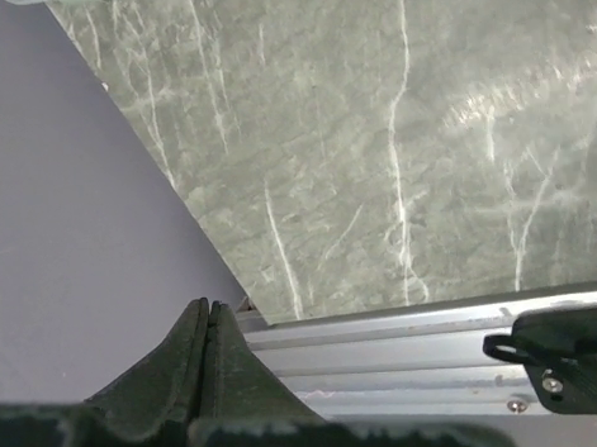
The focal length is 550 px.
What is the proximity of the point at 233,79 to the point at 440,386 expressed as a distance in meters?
0.234

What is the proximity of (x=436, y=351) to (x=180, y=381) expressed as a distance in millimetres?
286

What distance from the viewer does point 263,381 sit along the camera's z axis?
8.7cm

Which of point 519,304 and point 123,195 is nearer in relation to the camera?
point 519,304

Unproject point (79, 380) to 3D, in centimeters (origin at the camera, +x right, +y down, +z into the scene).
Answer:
(-13.0, 9.3, 30.8)

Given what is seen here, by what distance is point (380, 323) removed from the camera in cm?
35.4

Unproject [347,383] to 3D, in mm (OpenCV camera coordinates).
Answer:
(35, 116, 398)

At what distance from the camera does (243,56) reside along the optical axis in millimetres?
281

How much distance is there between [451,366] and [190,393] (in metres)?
0.297

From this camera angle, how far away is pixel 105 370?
32.4 centimetres

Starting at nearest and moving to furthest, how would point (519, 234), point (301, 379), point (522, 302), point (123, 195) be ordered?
point (519, 234) < point (522, 302) < point (123, 195) < point (301, 379)

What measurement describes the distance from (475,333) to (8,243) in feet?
0.893

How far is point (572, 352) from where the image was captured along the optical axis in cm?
30.2

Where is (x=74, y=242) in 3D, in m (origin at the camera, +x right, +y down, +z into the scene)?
(-0.138, 0.012, 0.323)

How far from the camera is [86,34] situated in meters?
0.309

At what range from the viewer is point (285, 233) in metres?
0.341

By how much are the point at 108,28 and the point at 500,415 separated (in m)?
0.337

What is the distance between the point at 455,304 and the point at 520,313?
3.4 cm

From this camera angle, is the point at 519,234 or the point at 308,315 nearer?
the point at 519,234

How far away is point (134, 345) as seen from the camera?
13.58 inches

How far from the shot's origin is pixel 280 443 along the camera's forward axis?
0.032 meters

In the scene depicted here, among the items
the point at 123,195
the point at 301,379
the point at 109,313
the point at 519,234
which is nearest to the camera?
the point at 519,234
